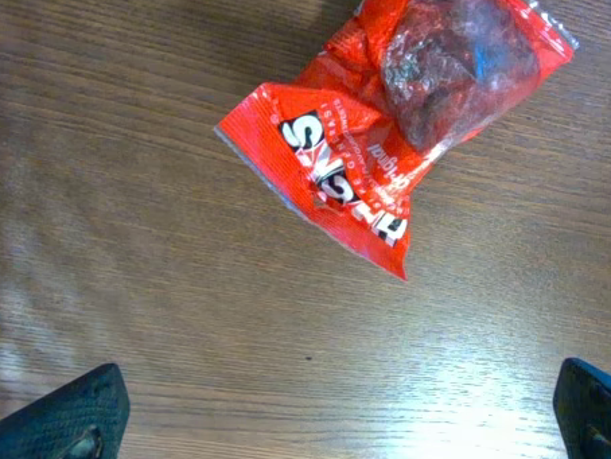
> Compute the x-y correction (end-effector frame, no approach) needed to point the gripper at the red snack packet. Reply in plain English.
Correction is 0.044 m to the right and 0.058 m up.
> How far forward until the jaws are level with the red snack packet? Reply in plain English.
Still 0.139 m.
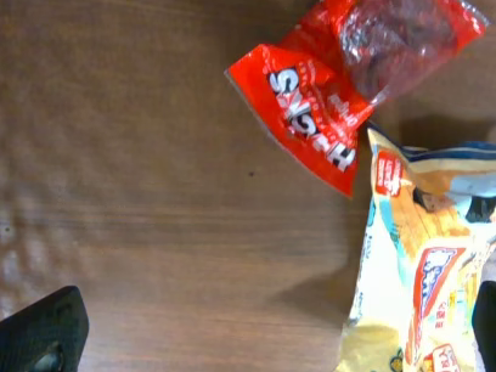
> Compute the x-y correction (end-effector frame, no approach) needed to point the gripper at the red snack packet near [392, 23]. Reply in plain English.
Correction is 0.067 m to the right and 0.045 m up.
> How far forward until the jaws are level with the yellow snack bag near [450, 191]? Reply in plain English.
Still 0.144 m.
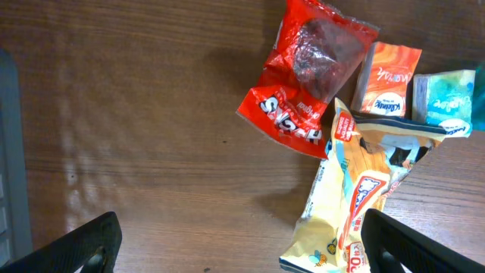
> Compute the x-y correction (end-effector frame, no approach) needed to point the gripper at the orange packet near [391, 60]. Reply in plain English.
Correction is 0.152 m to the right and 0.033 m up.
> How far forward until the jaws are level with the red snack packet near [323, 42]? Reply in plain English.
Still 0.186 m.
